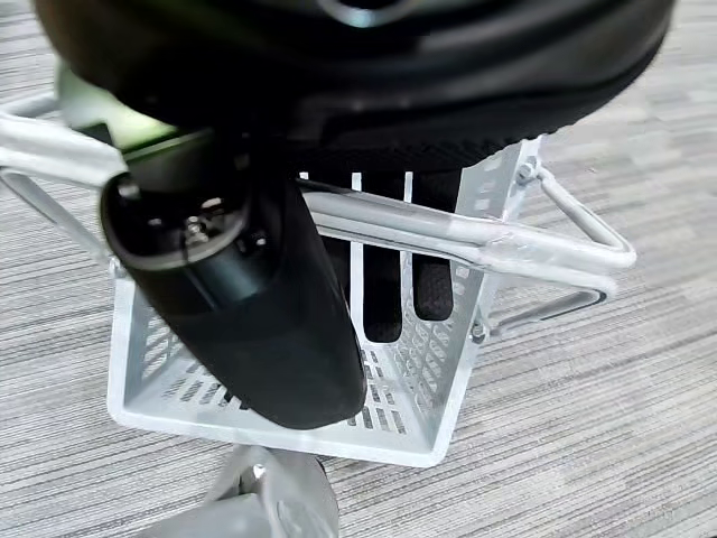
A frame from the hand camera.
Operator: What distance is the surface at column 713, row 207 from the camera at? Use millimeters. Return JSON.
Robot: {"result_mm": 762}
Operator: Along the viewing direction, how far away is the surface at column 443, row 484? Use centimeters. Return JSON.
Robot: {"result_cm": 53.6}
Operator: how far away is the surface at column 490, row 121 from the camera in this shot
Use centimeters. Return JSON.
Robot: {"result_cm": 5.6}
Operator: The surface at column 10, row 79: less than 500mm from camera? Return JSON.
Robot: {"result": false}
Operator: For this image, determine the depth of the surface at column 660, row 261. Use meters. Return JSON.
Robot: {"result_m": 0.704}
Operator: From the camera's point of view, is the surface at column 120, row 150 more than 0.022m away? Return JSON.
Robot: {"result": true}
